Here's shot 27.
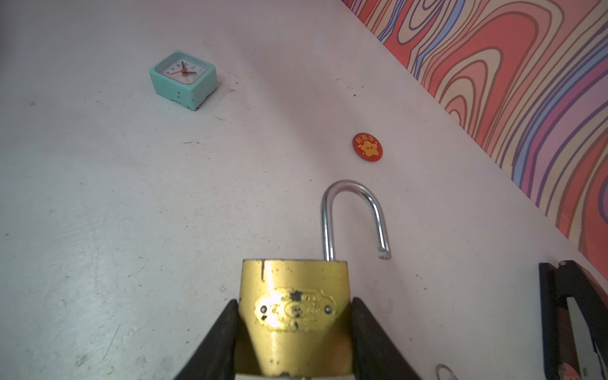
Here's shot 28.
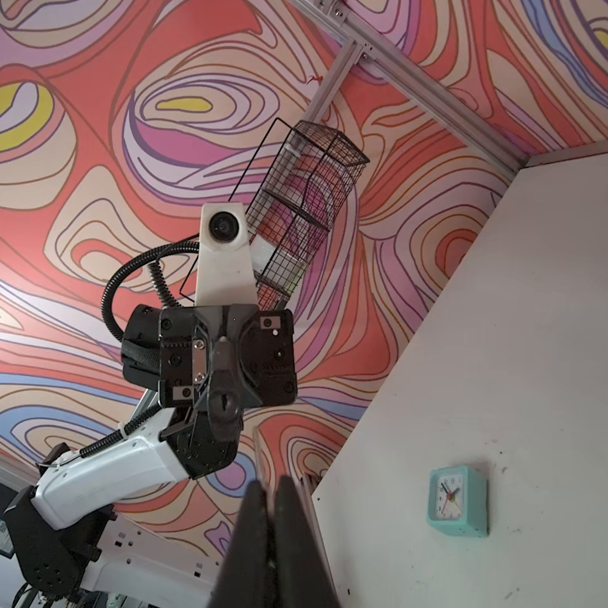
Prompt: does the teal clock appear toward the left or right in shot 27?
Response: left

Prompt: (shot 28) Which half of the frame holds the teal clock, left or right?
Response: right

